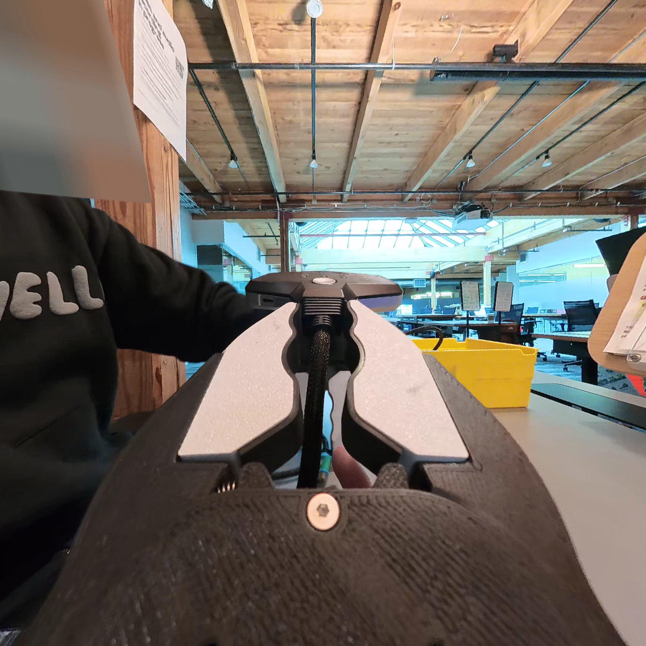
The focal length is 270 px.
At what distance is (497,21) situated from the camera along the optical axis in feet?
7.848

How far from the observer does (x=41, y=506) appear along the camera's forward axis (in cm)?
22.5

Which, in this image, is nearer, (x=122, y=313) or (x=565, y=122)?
(x=122, y=313)

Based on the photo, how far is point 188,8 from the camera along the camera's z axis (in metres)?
2.242

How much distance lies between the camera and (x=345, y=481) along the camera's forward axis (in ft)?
0.487

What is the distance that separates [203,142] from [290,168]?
140.7 cm

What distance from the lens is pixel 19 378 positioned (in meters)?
0.240

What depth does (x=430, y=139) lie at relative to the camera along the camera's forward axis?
398.6 centimetres

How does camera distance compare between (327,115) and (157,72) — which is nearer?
(157,72)

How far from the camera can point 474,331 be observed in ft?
12.740

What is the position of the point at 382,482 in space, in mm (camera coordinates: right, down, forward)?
(13, 34, 58)

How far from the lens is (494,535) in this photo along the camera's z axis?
0.155 feet

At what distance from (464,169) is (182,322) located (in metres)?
5.914

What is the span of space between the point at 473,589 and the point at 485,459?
0.027 m

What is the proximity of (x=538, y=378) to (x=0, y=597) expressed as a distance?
903mm

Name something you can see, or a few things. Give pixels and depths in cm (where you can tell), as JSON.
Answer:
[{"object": "wooden post", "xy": [153, 244]}, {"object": "yellow bin", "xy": [489, 367], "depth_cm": 45.0}, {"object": "black switch", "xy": [370, 282], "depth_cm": 16.9}, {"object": "empty port", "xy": [267, 300], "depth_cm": 17.2}, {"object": "black sweatshirt", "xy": [70, 332], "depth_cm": 28.8}, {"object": "grey table", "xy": [576, 472], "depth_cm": 27.6}]

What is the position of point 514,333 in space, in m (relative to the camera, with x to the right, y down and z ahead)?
(2.420, 0.138, 3.424)

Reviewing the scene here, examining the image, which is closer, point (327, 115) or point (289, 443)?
point (289, 443)
